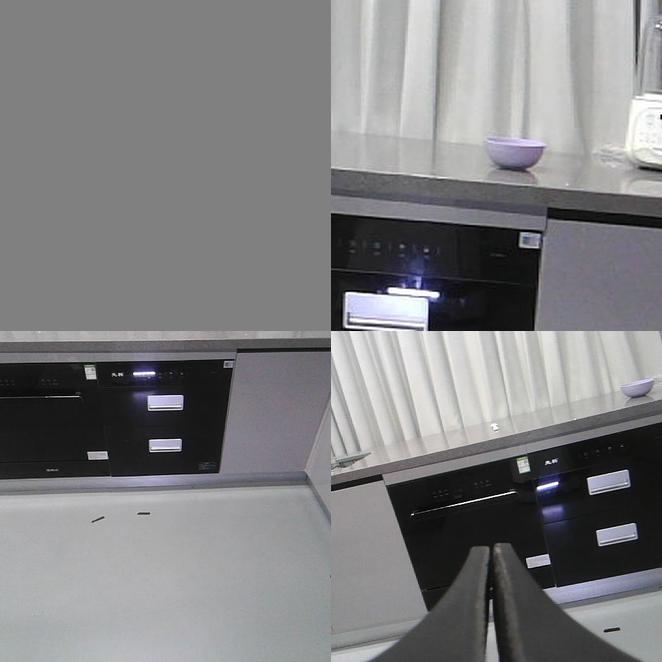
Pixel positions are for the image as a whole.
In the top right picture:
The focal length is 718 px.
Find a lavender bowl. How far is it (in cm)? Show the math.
Position in the image: (516, 151)
Edges: (487, 152), (541, 156)
Apparent span = √((541 - 487)² + (156 - 152)²) = 54 px
Physical span ≈ 11.4 cm
Depth = focal length × physical span / apparent span = 718 × 11.4 / 54 = 151.6 cm
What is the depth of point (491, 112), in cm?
195.4
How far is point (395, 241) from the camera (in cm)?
139.4
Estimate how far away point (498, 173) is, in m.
1.476
